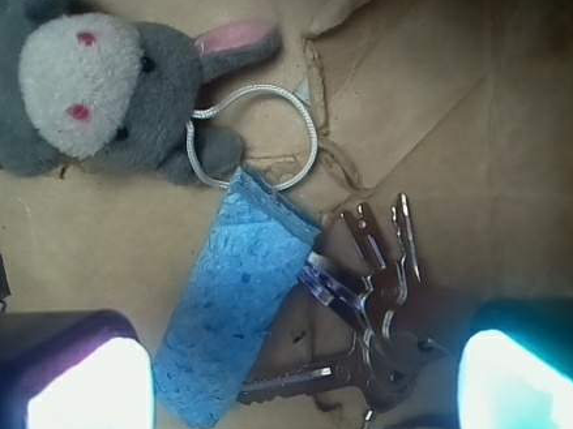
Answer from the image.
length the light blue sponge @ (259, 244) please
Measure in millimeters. around 69 mm
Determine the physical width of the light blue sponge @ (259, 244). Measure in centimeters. Best guess: 2.5 cm.
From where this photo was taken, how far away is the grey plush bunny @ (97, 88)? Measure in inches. The depth is 3.6 in.
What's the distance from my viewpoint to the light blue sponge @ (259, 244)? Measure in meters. 0.113 m.
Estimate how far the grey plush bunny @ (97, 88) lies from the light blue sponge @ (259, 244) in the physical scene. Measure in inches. 2.1 in or so.
